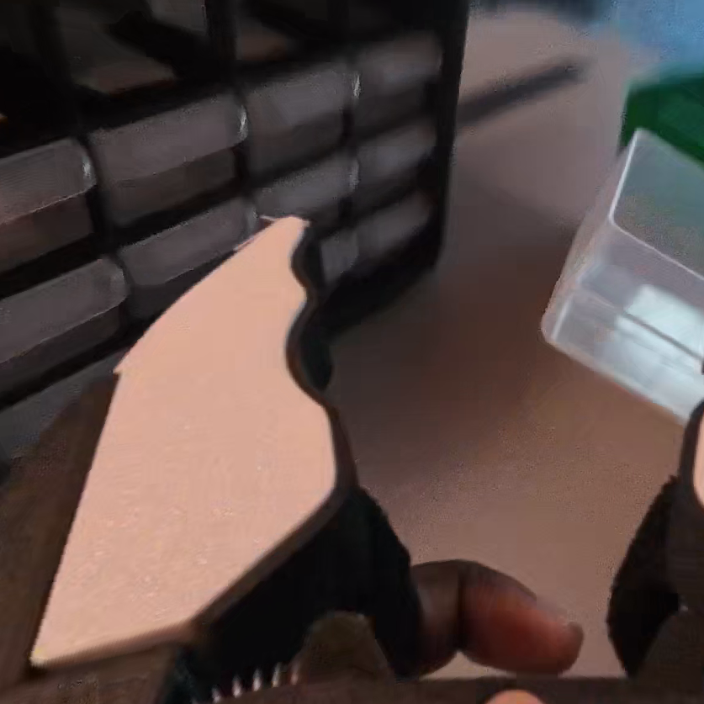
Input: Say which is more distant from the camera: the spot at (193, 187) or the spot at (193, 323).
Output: The spot at (193, 187).
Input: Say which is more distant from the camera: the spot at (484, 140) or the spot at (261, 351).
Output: The spot at (484, 140).
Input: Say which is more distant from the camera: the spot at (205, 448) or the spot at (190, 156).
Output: The spot at (190, 156).
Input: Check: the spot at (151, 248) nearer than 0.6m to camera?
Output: Yes.
